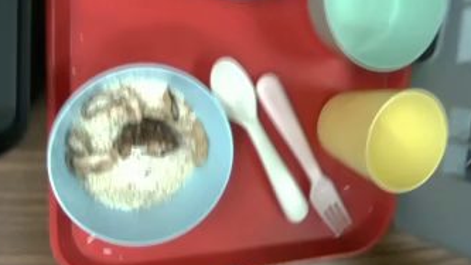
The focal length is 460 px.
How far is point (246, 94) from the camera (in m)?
0.359
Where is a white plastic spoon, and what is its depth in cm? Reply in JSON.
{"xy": [229, 80], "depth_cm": 35.1}
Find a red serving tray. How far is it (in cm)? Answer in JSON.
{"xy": [129, 16], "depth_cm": 32.3}
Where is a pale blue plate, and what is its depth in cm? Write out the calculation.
Location: (144, 227)
Edge pixels: (140, 64), (140, 245)
Size in pixels = 245 - 64 = 181 px
Actual size ~ 12.3 cm
Distance = focal length * actual size / size in pixels = 460 * 12.3 / 181 = 31.3 cm
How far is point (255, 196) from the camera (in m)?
0.387
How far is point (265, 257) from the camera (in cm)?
39.3
